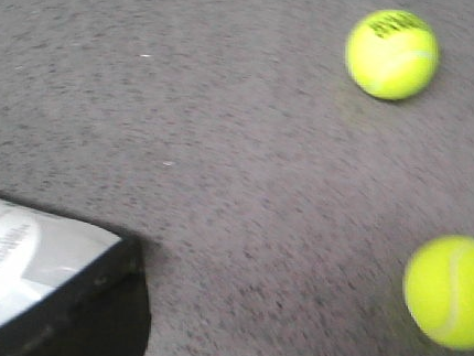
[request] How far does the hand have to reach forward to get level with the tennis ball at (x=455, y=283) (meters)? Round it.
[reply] about 0.17 m
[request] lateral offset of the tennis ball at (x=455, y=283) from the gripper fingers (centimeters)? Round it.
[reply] 8 cm right
